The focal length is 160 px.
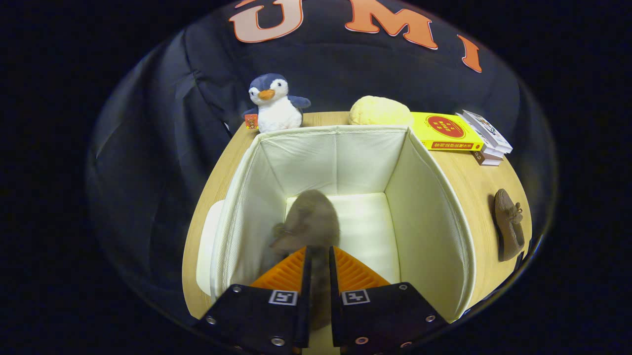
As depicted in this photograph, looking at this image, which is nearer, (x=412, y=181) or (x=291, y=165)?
(x=412, y=181)

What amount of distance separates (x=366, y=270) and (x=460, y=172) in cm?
44.5

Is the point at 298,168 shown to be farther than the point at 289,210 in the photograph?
No

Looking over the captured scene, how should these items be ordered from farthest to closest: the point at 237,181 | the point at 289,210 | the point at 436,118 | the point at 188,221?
the point at 188,221 → the point at 436,118 → the point at 289,210 → the point at 237,181

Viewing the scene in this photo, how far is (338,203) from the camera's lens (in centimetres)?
30.1

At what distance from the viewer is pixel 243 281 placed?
0.323 feet

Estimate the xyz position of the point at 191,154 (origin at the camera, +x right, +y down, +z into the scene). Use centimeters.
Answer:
(-64.7, -16.8, 60.4)

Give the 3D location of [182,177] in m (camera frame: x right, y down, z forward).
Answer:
(-0.699, -0.039, 0.593)

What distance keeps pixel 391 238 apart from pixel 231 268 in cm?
24.5

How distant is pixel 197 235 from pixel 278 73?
0.698m

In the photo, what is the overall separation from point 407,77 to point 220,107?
850 millimetres

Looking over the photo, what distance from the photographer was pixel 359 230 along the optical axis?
26.4cm

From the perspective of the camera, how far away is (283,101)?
1.165 feet

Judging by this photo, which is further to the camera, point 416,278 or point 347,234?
point 347,234

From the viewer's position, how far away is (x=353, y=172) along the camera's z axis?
0.828 ft

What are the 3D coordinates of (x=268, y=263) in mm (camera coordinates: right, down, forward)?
(-62, 108, 163)

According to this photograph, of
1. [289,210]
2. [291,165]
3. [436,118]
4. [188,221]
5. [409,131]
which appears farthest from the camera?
[188,221]

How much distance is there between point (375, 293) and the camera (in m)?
0.061

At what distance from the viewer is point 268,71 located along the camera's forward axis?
48.3cm

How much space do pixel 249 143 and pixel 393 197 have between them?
1.441 ft

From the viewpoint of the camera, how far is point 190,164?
619 mm

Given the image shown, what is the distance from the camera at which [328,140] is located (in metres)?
0.197

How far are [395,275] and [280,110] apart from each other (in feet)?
1.550
